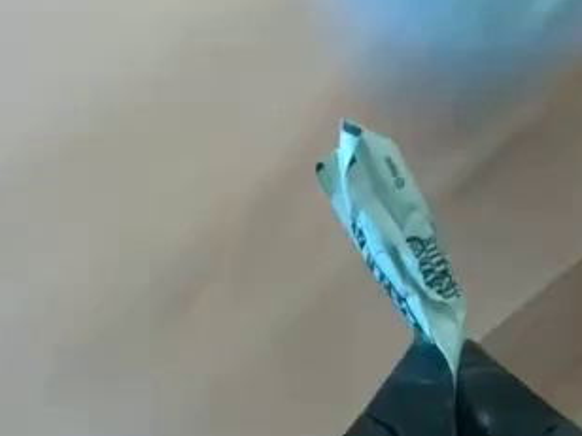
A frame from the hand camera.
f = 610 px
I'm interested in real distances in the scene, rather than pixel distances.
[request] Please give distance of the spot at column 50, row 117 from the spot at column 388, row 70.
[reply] 9.2 cm
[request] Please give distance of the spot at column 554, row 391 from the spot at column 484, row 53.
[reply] 9.6 cm
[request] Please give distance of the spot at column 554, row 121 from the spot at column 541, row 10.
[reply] 3.3 cm
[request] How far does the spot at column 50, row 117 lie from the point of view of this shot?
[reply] 18.0 cm
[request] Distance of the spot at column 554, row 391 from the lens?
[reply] 15.3 cm
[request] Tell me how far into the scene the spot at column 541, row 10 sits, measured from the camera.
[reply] 16.9 cm
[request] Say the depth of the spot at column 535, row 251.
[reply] 15.9 cm
